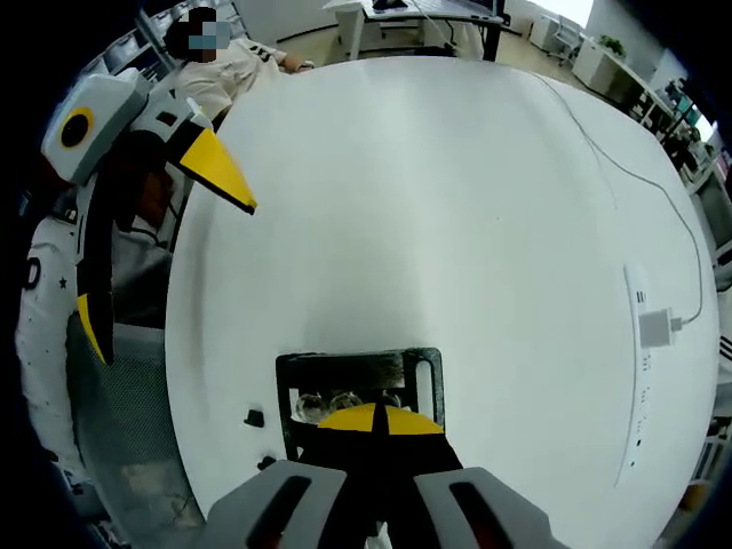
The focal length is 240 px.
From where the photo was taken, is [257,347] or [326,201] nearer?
[257,347]

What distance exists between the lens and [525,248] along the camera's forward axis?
0.634 ft

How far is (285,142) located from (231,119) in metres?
0.188

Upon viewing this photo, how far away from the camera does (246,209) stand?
0.086 metres

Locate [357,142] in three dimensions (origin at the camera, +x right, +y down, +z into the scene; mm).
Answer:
(-21, -168, 239)

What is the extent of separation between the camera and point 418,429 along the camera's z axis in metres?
0.084

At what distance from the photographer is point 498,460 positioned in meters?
0.154

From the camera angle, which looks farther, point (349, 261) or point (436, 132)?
point (436, 132)

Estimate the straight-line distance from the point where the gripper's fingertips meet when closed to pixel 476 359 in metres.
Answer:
0.093

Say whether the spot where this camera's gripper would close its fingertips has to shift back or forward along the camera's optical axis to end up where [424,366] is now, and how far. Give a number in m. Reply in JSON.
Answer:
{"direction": "forward", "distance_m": 0.054}

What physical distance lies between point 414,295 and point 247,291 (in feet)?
0.512

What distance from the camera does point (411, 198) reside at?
8.46 inches

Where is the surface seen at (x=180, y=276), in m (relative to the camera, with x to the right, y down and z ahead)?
(-0.242, -0.017, 0.228)

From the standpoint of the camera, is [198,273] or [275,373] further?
[198,273]

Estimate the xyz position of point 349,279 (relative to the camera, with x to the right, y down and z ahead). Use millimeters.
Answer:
(-22, -9, 203)

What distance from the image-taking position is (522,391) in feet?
0.547

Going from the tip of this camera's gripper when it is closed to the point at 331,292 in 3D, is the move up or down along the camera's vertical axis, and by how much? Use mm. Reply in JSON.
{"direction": "up", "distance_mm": 60}

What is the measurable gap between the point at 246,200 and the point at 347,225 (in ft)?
0.445

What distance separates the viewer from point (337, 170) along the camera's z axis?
0.231 metres

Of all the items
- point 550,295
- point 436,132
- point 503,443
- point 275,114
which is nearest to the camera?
point 503,443

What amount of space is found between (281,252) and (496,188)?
223mm

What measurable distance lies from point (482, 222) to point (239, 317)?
0.246 metres

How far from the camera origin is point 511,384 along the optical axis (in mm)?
169

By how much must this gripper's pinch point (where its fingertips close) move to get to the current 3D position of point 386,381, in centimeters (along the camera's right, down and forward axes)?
(0.2, -0.6, 1.4)

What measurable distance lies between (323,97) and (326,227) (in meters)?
0.238

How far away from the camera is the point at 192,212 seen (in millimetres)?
249

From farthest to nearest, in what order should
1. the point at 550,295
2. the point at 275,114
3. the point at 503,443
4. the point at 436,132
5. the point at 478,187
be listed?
the point at 275,114
the point at 436,132
the point at 478,187
the point at 550,295
the point at 503,443
